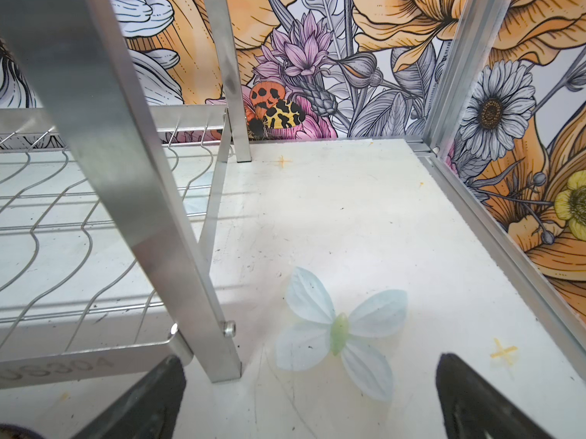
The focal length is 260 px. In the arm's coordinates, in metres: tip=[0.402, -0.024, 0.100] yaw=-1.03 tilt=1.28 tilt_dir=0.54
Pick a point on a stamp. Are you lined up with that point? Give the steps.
Stamp: at (50, 371)
Where the gripper would land, going straight down: (305, 428)
Error right in the image ≈ -0.126 m
Error up in the image ≈ 0.012 m
Image right, in the arm's axes = (cos(yaw), sin(yaw)) = (cos(-1.03), sin(-1.03)) = (0.515, -0.857)
Image up, in the arm's axes = (-sin(yaw), cos(yaw)) = (0.857, 0.515)
Move = error right * image right + error up * image up = -0.126 * (0.515, -0.857) + 0.012 * (0.857, 0.515) = (-0.055, 0.114) m
Target = tip + move = (0.402, -0.024) + (-0.055, 0.114) = (0.347, 0.090) m
Distance to move = sqrt((-0.055)^2 + 0.114^2) = 0.127 m
Lined up (within 0.02 m)? 0.127 >= 0.02, so no
